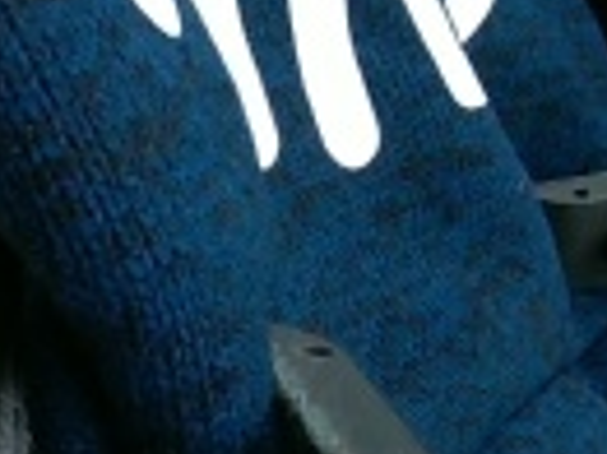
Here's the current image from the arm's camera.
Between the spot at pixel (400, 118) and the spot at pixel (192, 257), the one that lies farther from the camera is the spot at pixel (400, 118).
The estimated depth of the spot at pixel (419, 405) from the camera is 171 mm.
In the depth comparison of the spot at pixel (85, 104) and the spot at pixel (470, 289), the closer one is the spot at pixel (85, 104).
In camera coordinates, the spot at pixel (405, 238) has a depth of 176 mm.
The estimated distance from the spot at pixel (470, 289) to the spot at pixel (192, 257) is 105 mm.
